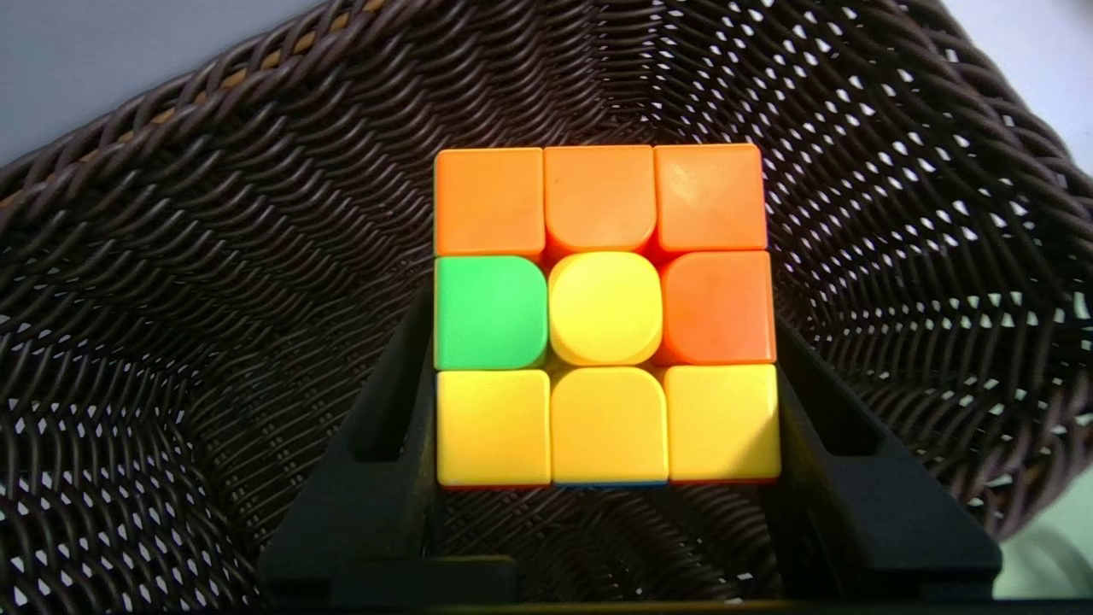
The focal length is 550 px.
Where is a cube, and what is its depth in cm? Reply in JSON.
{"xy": [491, 287], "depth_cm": 9.9}
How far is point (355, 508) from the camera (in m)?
0.076
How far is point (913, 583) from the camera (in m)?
0.071
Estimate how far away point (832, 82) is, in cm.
16.5
